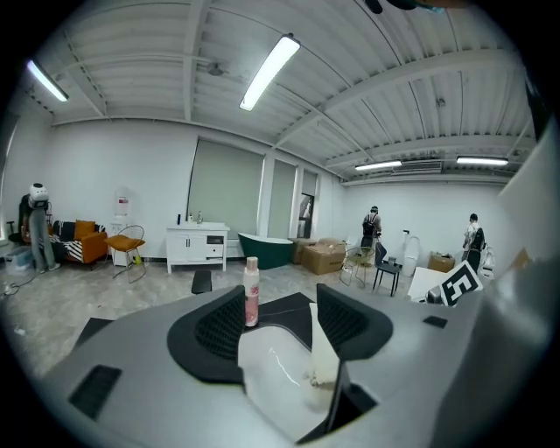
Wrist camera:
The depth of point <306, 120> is 184.1 centimeters.
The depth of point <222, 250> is 212.6 centimeters.
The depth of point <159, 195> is 187.0 centimeters.
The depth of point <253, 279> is 33.0 centimeters.
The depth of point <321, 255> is 240.9 centimeters.
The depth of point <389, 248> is 318.8 centimeters.
